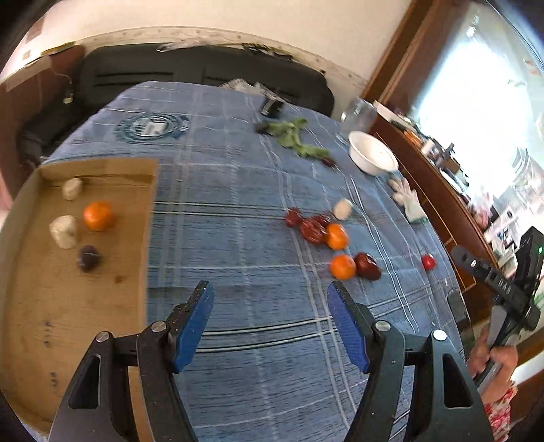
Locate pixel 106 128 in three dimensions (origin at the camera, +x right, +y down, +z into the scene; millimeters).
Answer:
(-323, -197, 278)

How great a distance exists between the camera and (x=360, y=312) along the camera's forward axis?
82 millimetres

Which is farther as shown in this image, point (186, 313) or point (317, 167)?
point (317, 167)

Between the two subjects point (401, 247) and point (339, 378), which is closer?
point (339, 378)

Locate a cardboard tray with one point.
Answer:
(67, 306)

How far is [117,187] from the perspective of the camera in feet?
0.701

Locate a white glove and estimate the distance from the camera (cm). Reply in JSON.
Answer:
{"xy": [408, 199], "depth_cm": 43.3}

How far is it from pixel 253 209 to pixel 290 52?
58.71 inches

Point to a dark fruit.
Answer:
(89, 258)

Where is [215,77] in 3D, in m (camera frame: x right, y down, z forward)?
(-0.339, -0.924, 0.998)

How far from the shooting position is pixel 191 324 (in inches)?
3.06

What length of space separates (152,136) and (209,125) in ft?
0.406

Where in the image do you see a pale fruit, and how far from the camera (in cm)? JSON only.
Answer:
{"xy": [342, 209], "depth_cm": 31.7}

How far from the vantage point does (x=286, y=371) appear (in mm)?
162

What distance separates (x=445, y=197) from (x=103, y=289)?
96.9 centimetres

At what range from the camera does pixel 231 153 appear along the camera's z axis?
34.2 centimetres

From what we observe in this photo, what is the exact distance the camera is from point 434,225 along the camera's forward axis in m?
0.654

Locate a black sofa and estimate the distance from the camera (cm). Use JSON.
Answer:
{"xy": [203, 74], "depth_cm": 96.9}

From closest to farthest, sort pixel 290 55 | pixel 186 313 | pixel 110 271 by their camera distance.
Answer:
pixel 186 313, pixel 110 271, pixel 290 55

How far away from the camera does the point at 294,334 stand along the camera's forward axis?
0.622 ft

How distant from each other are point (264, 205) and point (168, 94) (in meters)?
0.453

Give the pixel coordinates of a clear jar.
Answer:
(360, 114)

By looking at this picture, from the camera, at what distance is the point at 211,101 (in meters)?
0.472
